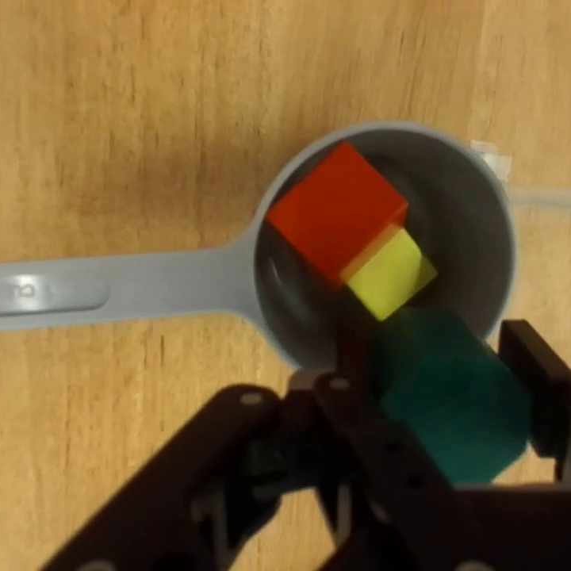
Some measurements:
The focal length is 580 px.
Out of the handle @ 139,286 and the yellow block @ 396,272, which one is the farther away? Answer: I think the yellow block.
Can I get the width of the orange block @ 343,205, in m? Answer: Just about 0.032 m.
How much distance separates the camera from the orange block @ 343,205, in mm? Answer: It's 168 mm away.
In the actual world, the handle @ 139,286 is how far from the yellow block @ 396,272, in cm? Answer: They're about 8.7 cm apart.
